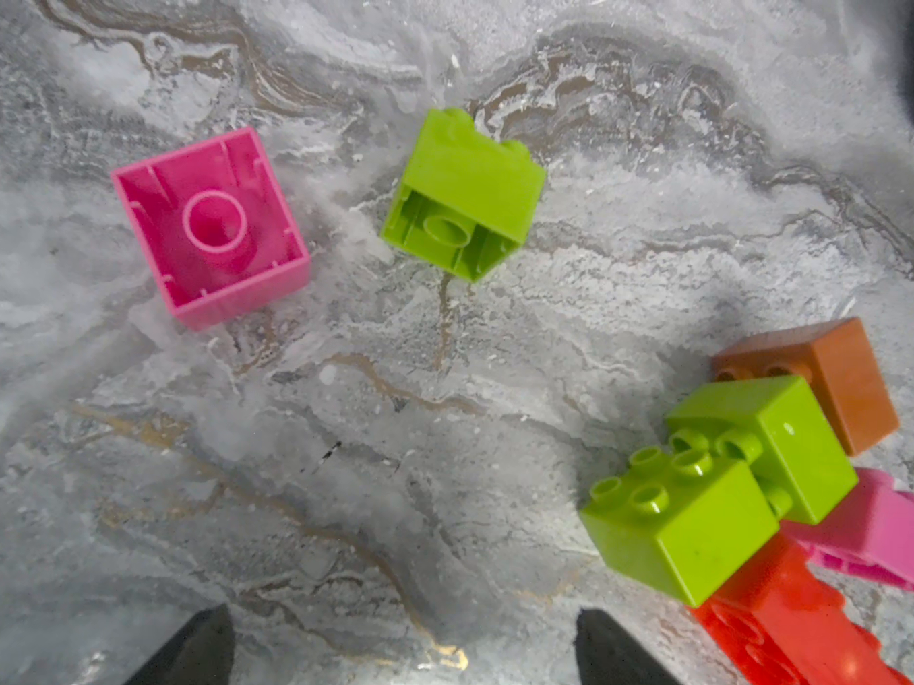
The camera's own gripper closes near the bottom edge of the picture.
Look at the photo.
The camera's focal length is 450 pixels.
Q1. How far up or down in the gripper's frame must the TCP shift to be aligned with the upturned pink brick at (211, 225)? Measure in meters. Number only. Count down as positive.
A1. -0.071

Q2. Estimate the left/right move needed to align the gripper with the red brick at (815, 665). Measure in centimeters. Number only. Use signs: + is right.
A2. 10.2

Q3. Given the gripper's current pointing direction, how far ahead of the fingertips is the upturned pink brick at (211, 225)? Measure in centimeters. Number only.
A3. 4.7

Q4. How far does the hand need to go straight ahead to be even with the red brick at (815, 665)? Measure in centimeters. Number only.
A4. 0.8

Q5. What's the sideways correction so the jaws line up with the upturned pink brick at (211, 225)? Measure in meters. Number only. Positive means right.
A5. -0.045

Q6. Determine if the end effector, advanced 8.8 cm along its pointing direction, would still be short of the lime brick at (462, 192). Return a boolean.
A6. false

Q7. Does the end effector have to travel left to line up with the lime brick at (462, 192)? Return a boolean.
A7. false

